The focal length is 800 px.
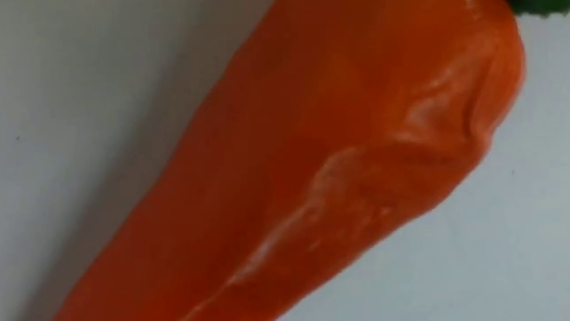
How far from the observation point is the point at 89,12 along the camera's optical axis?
0.14m

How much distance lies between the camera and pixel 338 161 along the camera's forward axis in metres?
0.12

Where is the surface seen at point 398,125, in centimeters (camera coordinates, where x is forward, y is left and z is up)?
(12.1, -1.7, 0.5)

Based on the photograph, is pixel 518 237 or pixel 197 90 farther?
pixel 518 237

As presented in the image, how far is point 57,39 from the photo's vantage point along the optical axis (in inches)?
5.51

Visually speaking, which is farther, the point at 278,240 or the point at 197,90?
the point at 197,90

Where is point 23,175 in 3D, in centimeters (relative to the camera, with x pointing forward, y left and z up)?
(14.7, 4.8, -0.3)

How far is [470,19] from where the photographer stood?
0.12 m

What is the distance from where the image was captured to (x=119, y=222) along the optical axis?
6.07 inches

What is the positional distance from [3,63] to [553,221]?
0.12 m

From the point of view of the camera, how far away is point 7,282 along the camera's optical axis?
15.3 centimetres

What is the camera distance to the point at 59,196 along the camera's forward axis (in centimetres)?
15.0

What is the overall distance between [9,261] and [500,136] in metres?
0.10

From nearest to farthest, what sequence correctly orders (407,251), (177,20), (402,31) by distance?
(402,31) → (177,20) → (407,251)

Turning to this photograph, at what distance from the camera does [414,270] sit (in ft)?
0.56

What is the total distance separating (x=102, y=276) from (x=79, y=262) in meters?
0.01

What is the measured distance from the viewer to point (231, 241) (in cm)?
12.8

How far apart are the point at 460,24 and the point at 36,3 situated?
0.229ft

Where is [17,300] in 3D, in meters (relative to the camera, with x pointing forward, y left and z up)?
(0.155, 0.053, -0.028)

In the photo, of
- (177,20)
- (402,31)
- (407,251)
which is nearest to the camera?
(402,31)

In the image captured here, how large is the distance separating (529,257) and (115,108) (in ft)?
0.31

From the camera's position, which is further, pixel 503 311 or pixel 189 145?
pixel 503 311
